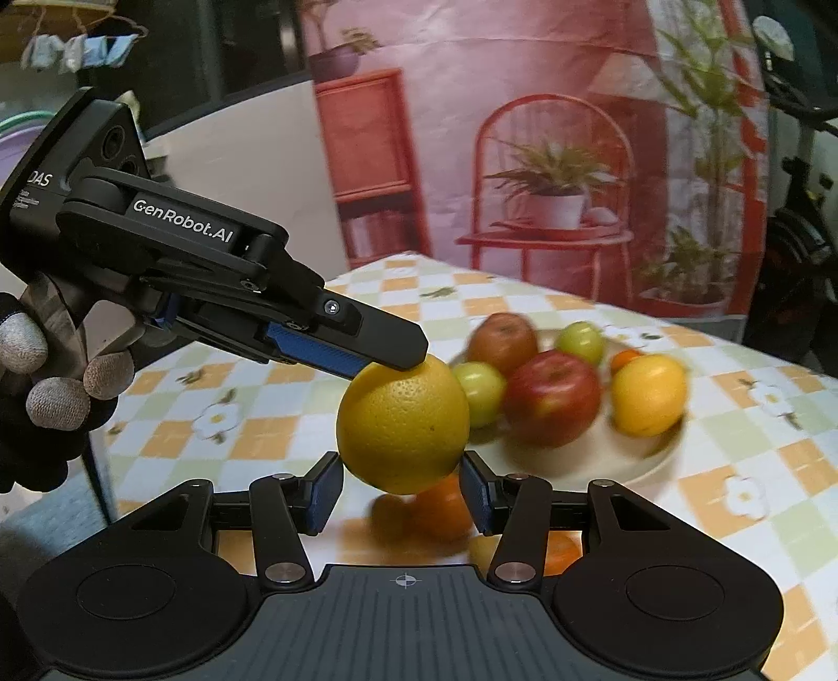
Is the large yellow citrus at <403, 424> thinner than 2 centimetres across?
no

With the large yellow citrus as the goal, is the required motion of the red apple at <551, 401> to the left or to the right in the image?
left

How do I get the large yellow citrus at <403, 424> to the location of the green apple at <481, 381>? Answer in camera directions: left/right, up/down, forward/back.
right 5.4 centimetres, then up 0.8 centimetres, then forward 14.1 centimetres

